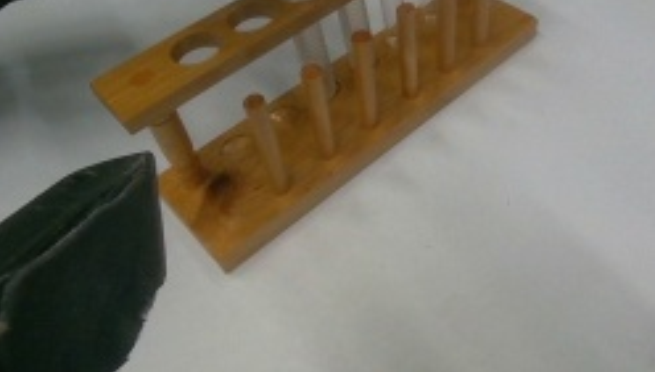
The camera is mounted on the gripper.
Which lies at a shorter distance from the camera: the spot at pixel (392,204) or the spot at pixel (43,83)?
spot at pixel (392,204)
Estimate depth: the spot at pixel (91,209). Measure in inches. Roughly is fine.
3
What is the distance between the camera and the spot at pixel (130,6)? Measure in inches. Roughly is fine.
18
How far off is the spot at pixel (270,183) from whoever took this picture? Measure in inches. Roughly is fine.
11
